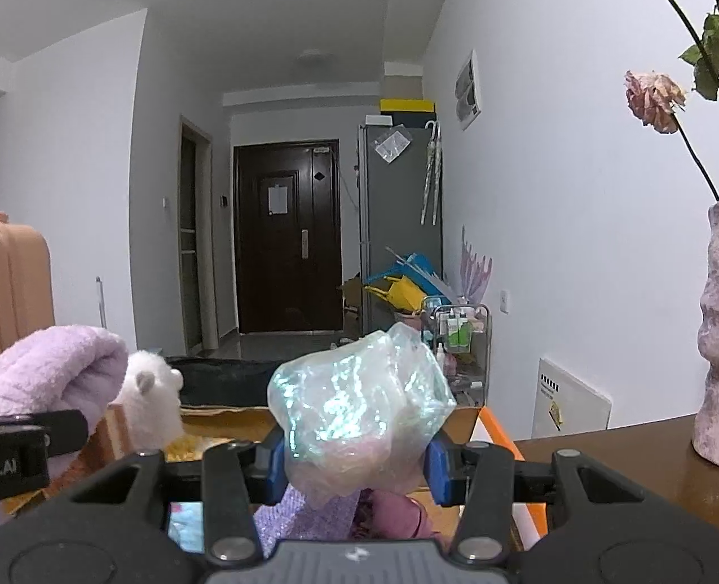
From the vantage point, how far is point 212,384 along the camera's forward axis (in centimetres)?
105.0

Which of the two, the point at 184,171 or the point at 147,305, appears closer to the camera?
the point at 147,305

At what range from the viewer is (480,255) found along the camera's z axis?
1.939m

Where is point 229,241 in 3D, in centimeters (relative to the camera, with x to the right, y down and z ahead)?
(-143.0, -57.0, 446.5)

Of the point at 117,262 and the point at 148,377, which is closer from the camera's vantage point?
the point at 148,377

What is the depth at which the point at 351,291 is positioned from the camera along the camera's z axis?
14.150ft

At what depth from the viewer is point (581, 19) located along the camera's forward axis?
32.10 inches

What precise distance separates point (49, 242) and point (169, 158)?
3.638 feet

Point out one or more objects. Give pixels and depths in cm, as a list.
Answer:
- brown counter (658, 462): 28.8 cm
- crumpled iridescent plastic bag (358, 411): 11.4 cm
- lilac towel roll (48, 371): 14.3 cm

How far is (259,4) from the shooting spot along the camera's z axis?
7.956ft

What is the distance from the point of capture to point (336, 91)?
13.450 ft

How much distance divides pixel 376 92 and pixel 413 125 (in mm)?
1659

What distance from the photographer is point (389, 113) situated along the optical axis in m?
2.834

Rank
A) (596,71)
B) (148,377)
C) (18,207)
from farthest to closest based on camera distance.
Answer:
(18,207) > (596,71) > (148,377)

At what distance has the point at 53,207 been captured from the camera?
2245 mm

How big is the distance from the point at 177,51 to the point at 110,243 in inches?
67.24

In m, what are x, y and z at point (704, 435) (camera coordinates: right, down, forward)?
(0.330, 0.127, 0.281)

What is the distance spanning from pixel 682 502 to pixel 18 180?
11.516ft
